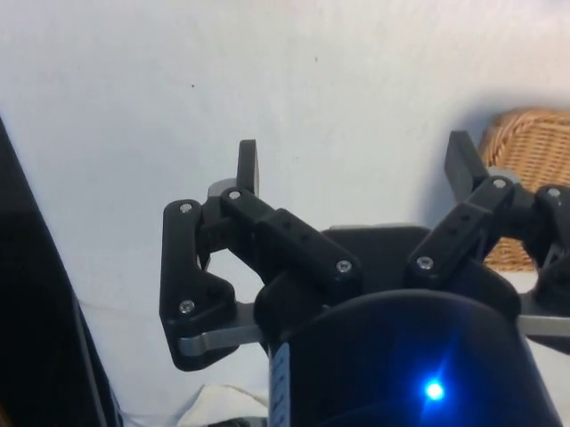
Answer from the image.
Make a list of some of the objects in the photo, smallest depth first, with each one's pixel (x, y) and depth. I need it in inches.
- white cloth: [114, 112]; 20.0 in
- wicker basket: [533, 144]; 21.6 in
- white cloth: [214, 404]; 33.4 in

